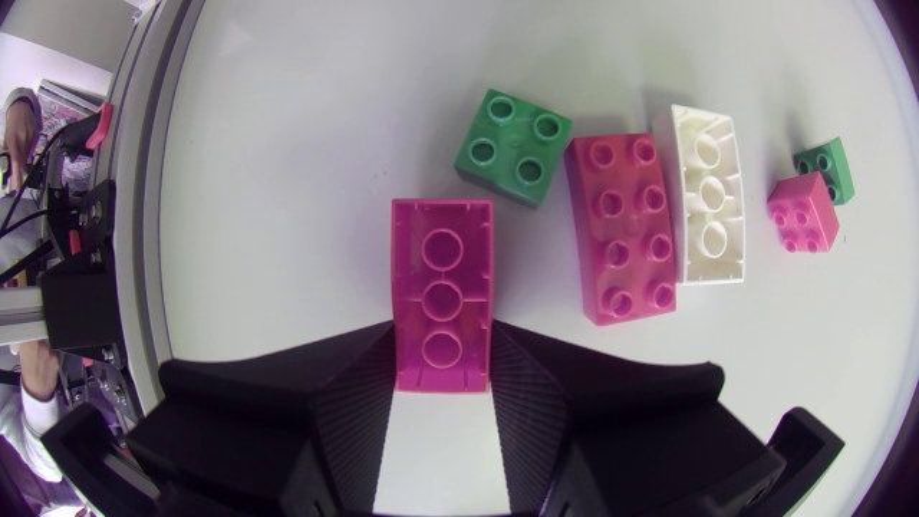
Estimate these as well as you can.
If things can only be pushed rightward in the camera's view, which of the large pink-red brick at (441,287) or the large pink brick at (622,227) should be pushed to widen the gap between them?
the large pink brick
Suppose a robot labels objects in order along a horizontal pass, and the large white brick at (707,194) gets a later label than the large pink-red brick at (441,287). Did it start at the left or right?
left
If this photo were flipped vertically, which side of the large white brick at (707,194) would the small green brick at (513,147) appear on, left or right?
left
